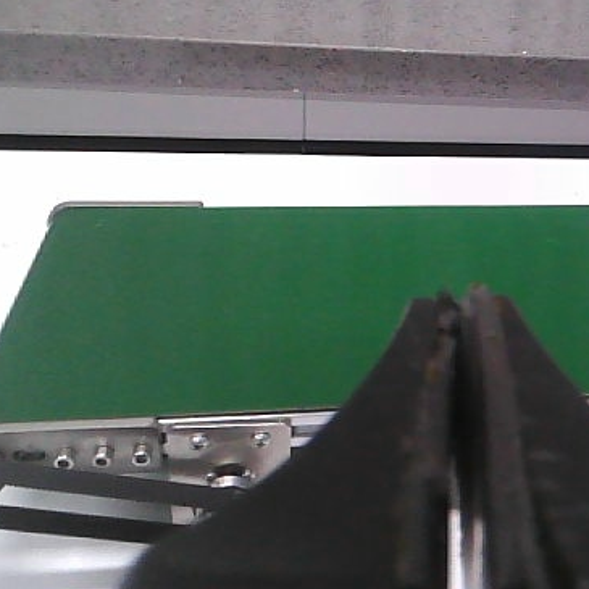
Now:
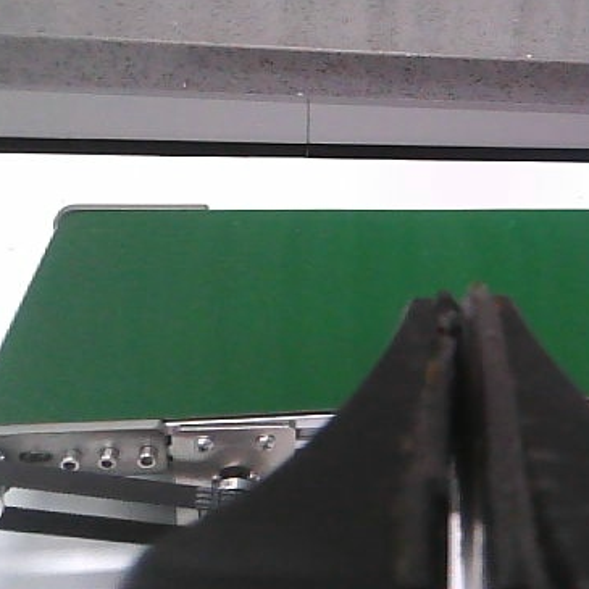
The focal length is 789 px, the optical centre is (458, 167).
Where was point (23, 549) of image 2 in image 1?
[19, 548]
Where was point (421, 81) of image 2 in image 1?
[418, 77]
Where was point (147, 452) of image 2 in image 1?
[142, 450]
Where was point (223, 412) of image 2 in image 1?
[218, 409]
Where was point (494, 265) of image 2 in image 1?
[490, 262]
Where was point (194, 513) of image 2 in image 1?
[189, 512]
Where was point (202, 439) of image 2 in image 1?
[197, 437]
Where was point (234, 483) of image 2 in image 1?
[229, 481]
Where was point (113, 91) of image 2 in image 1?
[108, 87]
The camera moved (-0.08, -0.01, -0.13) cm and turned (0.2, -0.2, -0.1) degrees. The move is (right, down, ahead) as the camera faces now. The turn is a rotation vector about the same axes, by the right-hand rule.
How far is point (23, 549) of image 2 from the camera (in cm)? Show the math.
Same point in image 1: (19, 548)
Lens distortion: small
Without the rotation = (19, 548) rotated by (-0.2, 0.2, 0.1) degrees = (21, 550)
Disparity in x = 21 − 23 = -2 px, too small to triangulate
Depth ≈ 34.1 cm
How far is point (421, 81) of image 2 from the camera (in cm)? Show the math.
Same point in image 1: (418, 77)
Lens distortion: small
Without the rotation = (418, 77) rotated by (-0.2, 0.2, 0.1) degrees = (421, 80)
Disparity in y = 80 − 81 = -1 px, too small to triangulate
Depth ≈ 61.6 cm
